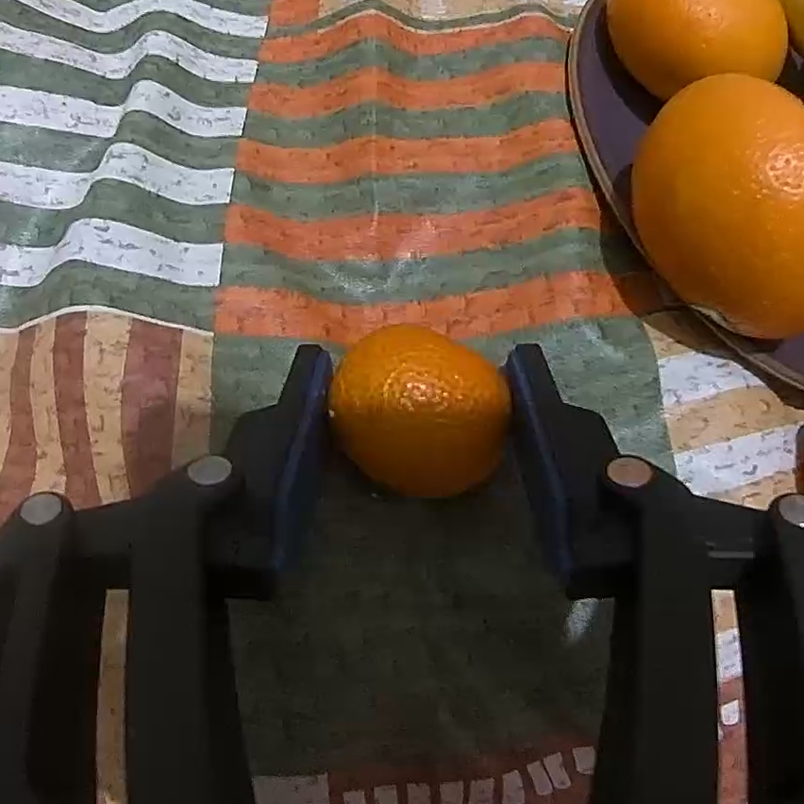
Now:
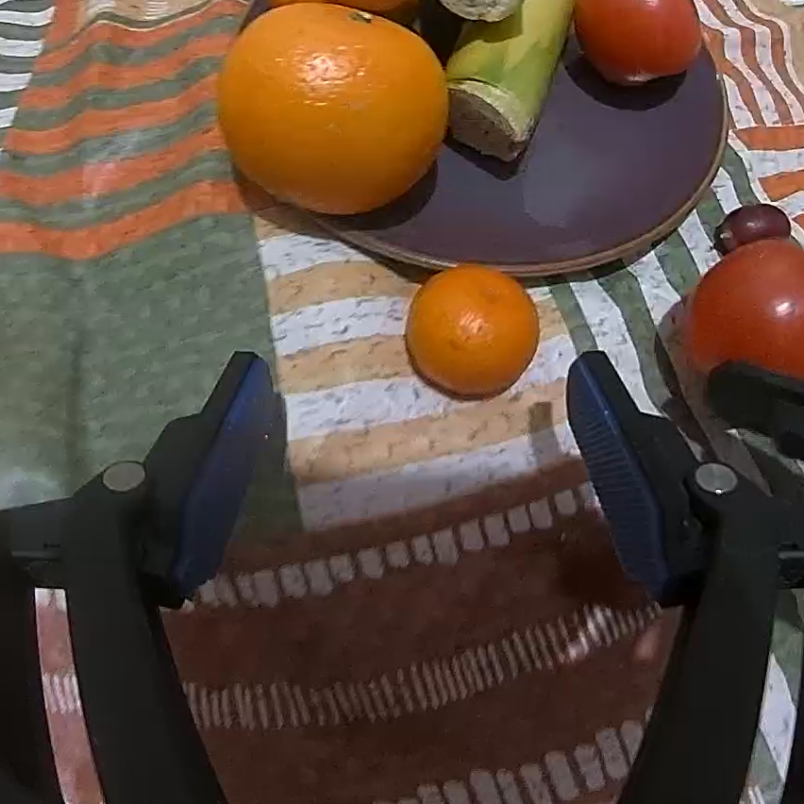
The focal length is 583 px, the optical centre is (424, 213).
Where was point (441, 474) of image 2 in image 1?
out of view
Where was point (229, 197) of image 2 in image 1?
[610, 296]
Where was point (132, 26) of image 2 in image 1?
[408, 25]
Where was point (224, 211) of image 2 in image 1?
[606, 315]
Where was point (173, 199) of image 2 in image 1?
[527, 287]
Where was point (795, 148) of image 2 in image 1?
out of view
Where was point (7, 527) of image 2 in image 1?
on the gripper
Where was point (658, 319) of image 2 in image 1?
out of view
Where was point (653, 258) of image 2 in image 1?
out of view
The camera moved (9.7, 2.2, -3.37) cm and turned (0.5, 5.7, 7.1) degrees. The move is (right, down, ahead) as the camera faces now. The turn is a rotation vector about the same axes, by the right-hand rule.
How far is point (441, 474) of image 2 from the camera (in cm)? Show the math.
Match in image 1: out of view, so can't triangulate
Estimated depth ≈ 13.7 cm
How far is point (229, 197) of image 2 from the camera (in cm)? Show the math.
Match in image 1: (610, 296)
Lens distortion: too large to triangulate
Estimated depth ≈ 17.7 cm
